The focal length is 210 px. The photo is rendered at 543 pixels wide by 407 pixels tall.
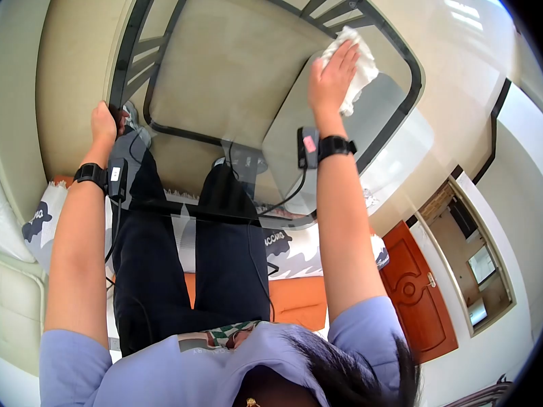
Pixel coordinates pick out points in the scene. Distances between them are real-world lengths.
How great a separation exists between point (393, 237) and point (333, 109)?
2.334 meters

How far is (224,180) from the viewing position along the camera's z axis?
70.8 cm

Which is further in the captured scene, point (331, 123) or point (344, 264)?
point (331, 123)

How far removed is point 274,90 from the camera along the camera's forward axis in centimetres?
77.0

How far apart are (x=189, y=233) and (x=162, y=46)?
734 millimetres

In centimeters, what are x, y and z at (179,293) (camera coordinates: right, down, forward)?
(-22.2, 22.6, 44.3)

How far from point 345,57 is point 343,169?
0.225m

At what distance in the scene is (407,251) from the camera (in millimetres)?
2080

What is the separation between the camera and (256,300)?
0.469 metres

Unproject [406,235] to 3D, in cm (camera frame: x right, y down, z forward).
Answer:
(163.1, 37.9, 210.7)

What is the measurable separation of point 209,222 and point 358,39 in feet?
2.065

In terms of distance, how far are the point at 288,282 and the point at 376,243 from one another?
81.9cm

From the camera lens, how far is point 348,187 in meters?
0.296

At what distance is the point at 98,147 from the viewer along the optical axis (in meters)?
0.241

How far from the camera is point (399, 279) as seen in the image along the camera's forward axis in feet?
7.477

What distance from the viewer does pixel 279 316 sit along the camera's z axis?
4.569ft

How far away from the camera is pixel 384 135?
1.734ft

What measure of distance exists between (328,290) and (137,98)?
33.55 inches

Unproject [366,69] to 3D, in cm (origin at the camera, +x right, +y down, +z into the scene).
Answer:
(20.9, -27.7, 33.7)
